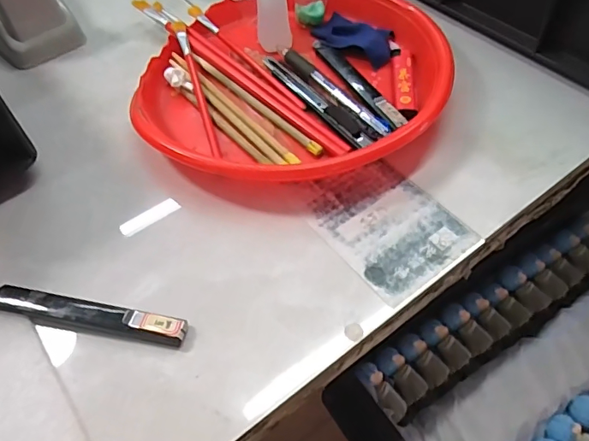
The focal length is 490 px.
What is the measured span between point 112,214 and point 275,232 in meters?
0.117

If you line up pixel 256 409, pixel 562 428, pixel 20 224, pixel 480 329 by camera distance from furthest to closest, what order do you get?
pixel 480 329 → pixel 562 428 → pixel 20 224 → pixel 256 409

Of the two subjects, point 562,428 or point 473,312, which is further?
point 473,312

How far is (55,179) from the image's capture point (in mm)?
361

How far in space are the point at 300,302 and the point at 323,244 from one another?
0.147ft

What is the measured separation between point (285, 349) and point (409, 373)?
213 millimetres

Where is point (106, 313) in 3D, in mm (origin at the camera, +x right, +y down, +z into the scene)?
(-112, 55, 293)

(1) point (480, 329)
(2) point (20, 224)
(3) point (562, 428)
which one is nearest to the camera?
(2) point (20, 224)

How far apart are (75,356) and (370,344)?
16.8 centimetres

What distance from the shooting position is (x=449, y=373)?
442 mm

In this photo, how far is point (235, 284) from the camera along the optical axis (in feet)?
0.993

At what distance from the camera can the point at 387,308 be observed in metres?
0.290

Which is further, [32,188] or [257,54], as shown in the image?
[257,54]

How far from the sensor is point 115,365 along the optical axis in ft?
0.898

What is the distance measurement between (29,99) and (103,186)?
0.130m

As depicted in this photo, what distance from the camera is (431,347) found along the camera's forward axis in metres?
0.471

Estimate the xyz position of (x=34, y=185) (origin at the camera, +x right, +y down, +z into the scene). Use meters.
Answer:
(-0.191, -0.026, 0.361)

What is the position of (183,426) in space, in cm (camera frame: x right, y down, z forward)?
(-5.7, 10.6, 25.4)

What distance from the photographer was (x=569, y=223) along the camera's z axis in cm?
52.5

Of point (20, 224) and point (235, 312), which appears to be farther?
point (20, 224)

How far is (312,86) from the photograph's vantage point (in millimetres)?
394

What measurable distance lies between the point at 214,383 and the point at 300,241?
0.339 feet

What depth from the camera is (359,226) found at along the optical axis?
32.6 centimetres
